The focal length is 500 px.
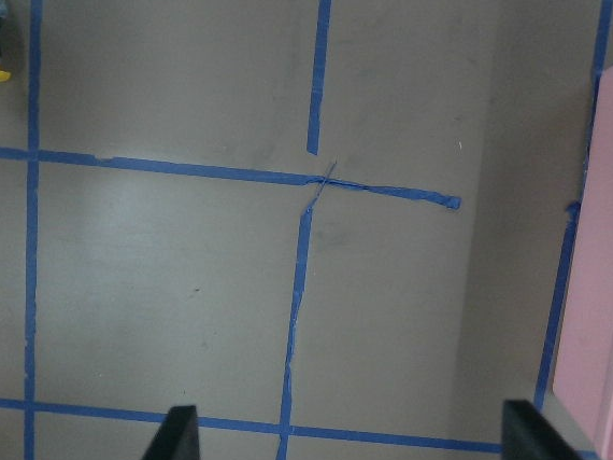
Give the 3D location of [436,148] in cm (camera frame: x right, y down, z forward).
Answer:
(11.2, -7.1, 43.4)

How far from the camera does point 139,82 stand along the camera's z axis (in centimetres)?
42.9

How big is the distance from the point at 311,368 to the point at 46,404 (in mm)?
255

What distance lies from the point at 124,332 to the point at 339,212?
0.747ft

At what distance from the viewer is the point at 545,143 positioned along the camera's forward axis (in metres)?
0.432

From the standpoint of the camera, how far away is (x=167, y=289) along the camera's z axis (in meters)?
0.456

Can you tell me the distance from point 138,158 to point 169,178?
3.2cm

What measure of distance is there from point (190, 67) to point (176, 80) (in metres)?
0.016

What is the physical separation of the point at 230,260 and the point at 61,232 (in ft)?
0.503

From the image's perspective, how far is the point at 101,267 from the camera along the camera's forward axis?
45.4 cm

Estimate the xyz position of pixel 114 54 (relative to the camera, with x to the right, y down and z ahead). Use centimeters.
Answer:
(-16.3, -14.9, 42.5)

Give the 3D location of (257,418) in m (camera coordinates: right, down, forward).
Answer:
(-0.047, 0.180, 0.475)

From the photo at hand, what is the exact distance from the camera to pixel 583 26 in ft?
1.366

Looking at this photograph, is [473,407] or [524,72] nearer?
[524,72]

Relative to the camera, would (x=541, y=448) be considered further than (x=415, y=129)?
No

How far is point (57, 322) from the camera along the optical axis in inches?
18.23

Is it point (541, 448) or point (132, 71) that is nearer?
point (541, 448)

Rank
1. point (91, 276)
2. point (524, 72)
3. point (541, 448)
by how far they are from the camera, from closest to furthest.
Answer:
point (541, 448), point (524, 72), point (91, 276)

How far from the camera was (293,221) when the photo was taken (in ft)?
1.461

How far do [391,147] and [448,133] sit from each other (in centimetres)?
5.0

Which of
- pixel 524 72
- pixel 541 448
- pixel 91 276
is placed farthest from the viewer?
pixel 91 276

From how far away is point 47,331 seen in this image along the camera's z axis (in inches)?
18.28

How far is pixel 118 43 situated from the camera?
1.391ft
